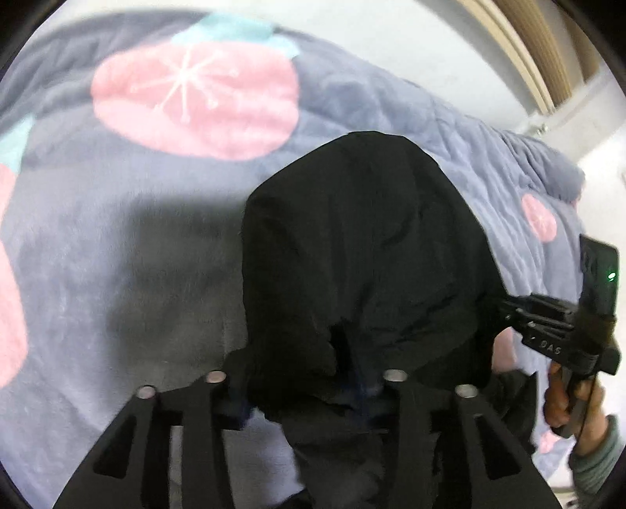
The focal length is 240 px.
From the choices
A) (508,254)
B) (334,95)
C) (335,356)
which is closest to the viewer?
(335,356)

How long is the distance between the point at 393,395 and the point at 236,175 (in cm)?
16.2

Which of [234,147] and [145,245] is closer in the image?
[145,245]

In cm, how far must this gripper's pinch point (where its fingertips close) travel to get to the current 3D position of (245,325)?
3.6

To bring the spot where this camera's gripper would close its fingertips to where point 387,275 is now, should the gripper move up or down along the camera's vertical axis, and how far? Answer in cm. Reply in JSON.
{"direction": "up", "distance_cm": 2.8}

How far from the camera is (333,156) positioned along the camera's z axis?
14.1 cm

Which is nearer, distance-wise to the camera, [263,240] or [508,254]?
[263,240]

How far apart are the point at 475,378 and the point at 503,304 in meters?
0.07

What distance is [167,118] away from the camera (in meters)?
0.14

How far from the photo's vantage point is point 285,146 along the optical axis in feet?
0.61

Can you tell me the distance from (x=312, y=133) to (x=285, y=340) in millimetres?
190

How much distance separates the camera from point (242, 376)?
0.08m

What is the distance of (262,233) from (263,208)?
0.01m

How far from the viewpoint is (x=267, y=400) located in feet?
0.26

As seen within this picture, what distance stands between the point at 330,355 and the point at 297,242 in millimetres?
52

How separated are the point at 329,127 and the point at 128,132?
0.18m

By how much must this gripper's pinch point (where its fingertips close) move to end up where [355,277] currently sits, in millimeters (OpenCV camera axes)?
(27, -28, 8)

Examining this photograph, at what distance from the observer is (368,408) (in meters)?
0.07

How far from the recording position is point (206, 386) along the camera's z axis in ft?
0.22

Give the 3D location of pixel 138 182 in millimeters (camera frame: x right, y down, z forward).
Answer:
(-112, -55, 124)

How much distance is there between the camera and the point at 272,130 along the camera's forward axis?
0.605ft

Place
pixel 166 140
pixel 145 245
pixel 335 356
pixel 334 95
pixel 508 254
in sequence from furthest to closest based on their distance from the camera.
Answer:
1. pixel 508 254
2. pixel 334 95
3. pixel 166 140
4. pixel 145 245
5. pixel 335 356

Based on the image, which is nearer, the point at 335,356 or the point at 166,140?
the point at 335,356

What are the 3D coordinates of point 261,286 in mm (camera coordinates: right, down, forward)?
(-20, 9, 103)

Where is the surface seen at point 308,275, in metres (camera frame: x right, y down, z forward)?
(0.000, 0.004, 0.108)

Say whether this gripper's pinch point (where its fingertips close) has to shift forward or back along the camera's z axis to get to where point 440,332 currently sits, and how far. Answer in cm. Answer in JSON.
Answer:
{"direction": "forward", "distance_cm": 2.9}

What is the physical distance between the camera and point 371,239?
5.75 inches
